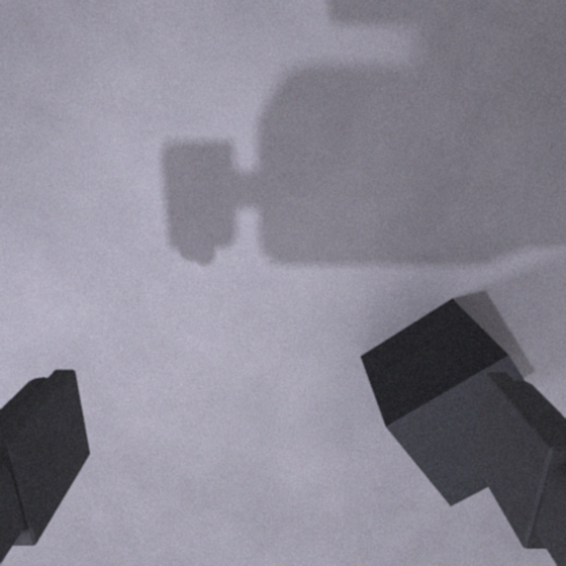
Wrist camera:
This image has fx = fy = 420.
Query: Which is farther out, the block at (438, 393) or pixel (256, 214)?
Result: pixel (256, 214)
Query: Which is farther out, pixel (350, 57) or pixel (506, 323)?
Result: pixel (506, 323)
Query: Give me the depth of pixel (14, 13). Round it.
Result: 18 centimetres
Query: Range to pixel (411, 220)? Round it.
Result: 21 centimetres
Query: Does pixel (368, 236) sit beyond the 40 centimetres mark from the camera? Write 1 for yes and 0 for no.
Result: 0
Query: Depth estimate for pixel (456, 444), please. Round it.
Result: 19 centimetres
Query: Using depth, how far is pixel (411, 220) from the block at (438, 393)? Round it.
Result: 8 centimetres
